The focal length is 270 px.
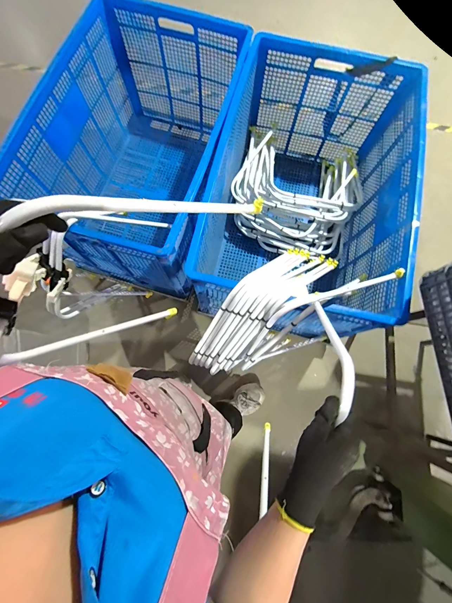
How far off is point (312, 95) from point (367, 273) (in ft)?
2.866

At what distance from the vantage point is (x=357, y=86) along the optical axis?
45.38 inches

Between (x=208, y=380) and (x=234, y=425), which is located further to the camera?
(x=208, y=380)

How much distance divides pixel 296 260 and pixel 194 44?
1097 millimetres

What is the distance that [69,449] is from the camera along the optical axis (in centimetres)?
19.6

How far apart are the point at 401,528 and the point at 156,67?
2.433 meters

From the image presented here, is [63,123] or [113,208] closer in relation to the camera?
[113,208]

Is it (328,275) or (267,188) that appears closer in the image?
(267,188)

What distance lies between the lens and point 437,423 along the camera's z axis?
133.9 cm

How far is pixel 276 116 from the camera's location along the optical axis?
136.1 centimetres

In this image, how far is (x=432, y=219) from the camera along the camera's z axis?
1864 millimetres

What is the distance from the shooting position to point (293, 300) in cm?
76.8

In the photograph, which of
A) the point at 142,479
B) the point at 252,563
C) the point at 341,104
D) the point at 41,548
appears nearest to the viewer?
the point at 41,548

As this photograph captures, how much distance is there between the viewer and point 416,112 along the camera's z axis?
0.993 m

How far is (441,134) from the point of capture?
177.0 centimetres

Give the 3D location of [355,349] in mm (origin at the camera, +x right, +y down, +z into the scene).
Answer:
(735, 273, 1520)

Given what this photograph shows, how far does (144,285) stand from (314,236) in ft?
2.937

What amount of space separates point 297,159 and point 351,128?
312 millimetres

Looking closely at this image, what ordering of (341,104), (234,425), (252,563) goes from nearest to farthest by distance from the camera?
(252,563) < (234,425) < (341,104)

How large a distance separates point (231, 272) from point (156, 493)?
127.4cm

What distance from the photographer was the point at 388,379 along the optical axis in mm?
1134

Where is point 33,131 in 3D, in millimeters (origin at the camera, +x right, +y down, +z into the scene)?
(-731, -644, 1015)

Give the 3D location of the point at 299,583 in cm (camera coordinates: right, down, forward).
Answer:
(32.8, 125.1, 118.5)
